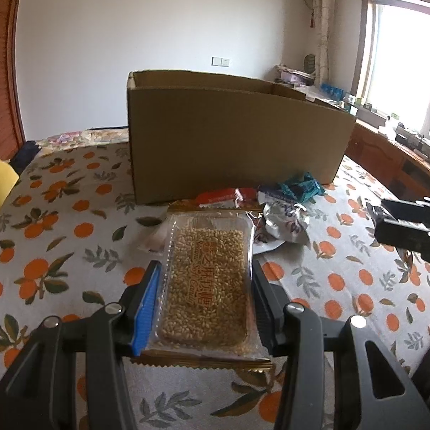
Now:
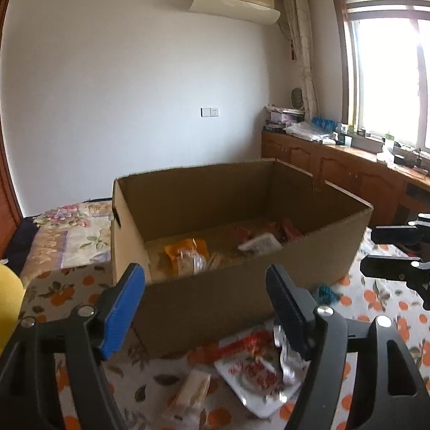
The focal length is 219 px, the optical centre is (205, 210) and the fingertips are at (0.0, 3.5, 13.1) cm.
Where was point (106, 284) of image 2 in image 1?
[108, 157]
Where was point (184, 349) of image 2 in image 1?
[170, 199]
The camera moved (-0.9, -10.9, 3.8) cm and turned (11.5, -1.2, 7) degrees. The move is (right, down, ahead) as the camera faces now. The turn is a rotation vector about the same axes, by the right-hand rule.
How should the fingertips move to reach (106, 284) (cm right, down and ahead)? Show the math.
Same point in image 1: (108, 157)
Lens distortion: too large to triangulate
Estimated depth ≈ 28.6 cm
Right of the camera ≈ -14.6 cm
Down from the camera ≈ 10.9 cm
From the fingertips = (right, down, depth) − fingertips = (-14.6, 10.9, 28.6) − (0.0, 3.5, 13.1) = (-14.6, 7.4, 15.5) cm
Is that point where the fingertips would close? no
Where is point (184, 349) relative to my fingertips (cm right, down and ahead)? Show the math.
Same point in image 1: (170, 199)
Lens distortion: too large to triangulate
Estimated depth ≈ 19.5 cm
Right of the camera ≈ -2.3 cm
Down from the camera ≈ 14.6 cm
From the fingertips = (right, down, depth) − fingertips = (-2.3, 14.6, 19.5) − (0.0, 3.5, 13.1) = (-2.3, 11.1, 6.4) cm
Is that point where the fingertips would close? no
